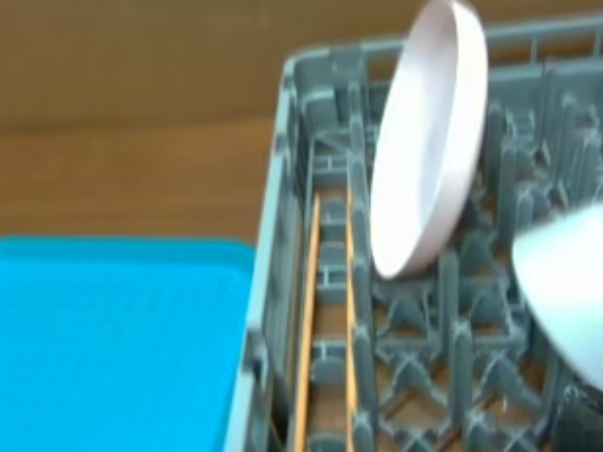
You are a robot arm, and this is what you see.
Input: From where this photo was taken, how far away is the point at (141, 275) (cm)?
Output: approx. 52.7cm
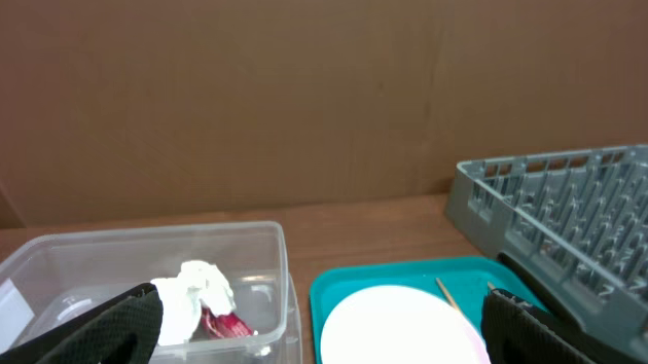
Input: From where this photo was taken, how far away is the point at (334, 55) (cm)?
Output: approx. 56.2cm
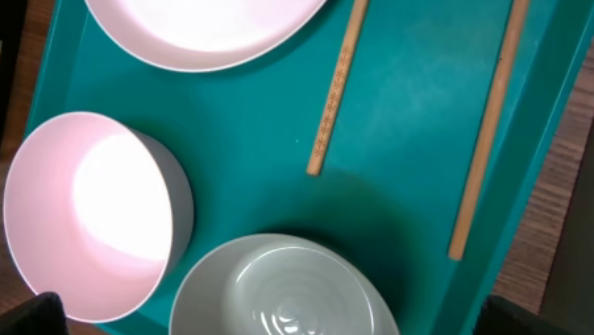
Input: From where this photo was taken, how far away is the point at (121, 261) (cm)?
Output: approx. 27.8cm
